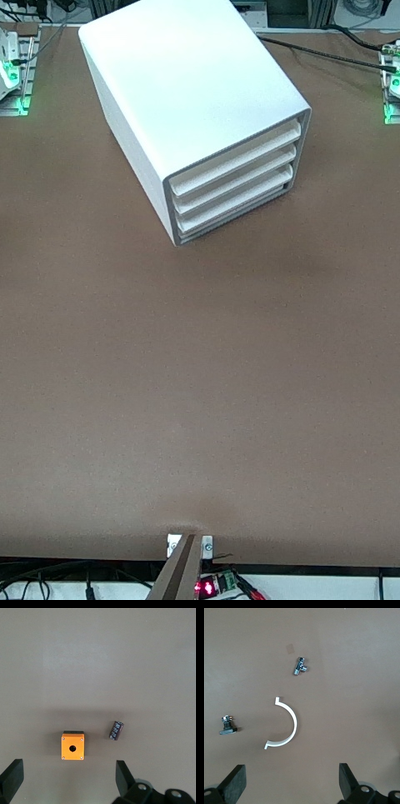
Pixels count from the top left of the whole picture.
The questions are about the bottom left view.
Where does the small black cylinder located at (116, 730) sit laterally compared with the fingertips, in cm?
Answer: Approximately 13.0 cm right.
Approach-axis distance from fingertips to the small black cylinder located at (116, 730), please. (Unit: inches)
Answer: Close to 14.1 in.
